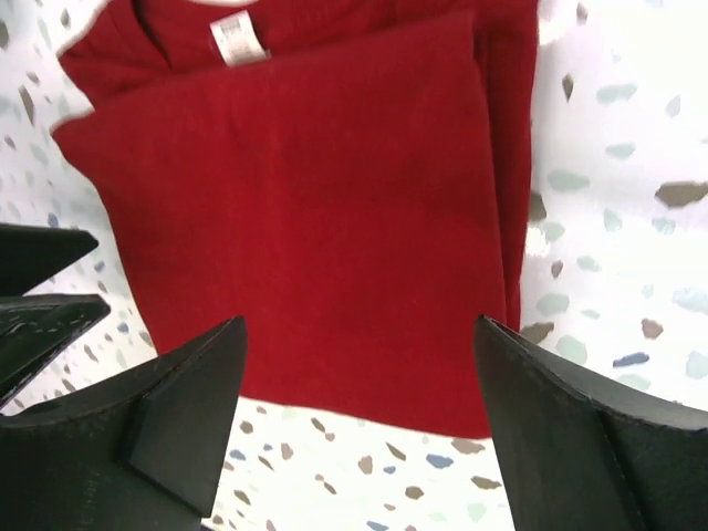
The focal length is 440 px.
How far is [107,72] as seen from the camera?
0.250m

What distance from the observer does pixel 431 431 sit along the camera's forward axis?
0.245 metres

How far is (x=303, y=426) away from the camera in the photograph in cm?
33.4

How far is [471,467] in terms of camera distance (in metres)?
0.284

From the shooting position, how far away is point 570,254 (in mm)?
205

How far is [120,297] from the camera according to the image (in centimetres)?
35.8

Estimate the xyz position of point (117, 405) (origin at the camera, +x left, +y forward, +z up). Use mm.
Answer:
(42, 73, -23)

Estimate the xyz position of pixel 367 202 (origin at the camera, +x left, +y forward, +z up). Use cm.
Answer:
(-0.2, 20.5, 3.3)

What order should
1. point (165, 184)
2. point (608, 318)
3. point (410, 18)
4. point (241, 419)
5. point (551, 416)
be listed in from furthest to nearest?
1. point (241, 419)
2. point (165, 184)
3. point (608, 318)
4. point (410, 18)
5. point (551, 416)

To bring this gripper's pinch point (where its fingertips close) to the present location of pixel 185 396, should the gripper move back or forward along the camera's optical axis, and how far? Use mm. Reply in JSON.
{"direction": "back", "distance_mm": 53}

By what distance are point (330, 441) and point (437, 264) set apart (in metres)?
0.190

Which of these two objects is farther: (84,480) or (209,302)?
(209,302)

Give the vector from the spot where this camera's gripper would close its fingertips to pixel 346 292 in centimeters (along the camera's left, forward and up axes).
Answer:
(0.7, 8.2, 0.7)

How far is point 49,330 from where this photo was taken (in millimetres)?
215

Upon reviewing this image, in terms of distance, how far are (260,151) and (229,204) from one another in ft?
0.129

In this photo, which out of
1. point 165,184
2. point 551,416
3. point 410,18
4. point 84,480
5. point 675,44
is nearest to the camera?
point 84,480

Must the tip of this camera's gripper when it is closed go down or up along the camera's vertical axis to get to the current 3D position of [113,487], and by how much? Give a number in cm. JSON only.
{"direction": "down", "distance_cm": 1.7}

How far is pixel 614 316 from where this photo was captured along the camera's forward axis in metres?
0.209

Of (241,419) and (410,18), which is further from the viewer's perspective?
(241,419)

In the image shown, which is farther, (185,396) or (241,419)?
(241,419)

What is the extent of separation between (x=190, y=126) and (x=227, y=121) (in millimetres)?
25

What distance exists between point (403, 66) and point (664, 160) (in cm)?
11.3

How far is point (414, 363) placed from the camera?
0.231 metres

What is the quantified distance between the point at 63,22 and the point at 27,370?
0.210 meters

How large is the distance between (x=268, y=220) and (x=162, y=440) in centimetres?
16.1

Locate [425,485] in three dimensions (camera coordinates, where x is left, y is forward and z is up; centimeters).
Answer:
(-4.4, 30.8, -15.1)

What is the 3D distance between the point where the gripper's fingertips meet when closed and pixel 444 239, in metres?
0.072
